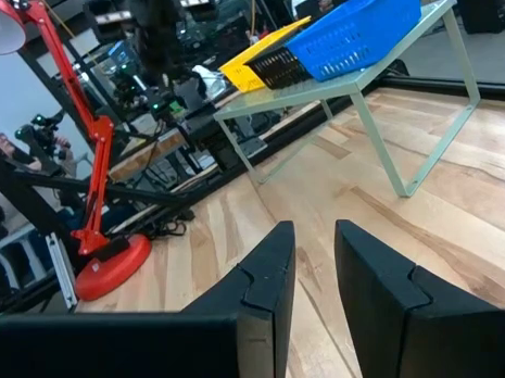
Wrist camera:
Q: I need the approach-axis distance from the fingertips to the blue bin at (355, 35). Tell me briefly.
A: 33.0 centimetres forward.
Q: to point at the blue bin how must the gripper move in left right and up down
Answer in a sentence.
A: That's 6.2 centimetres to the right and 7.0 centimetres up.
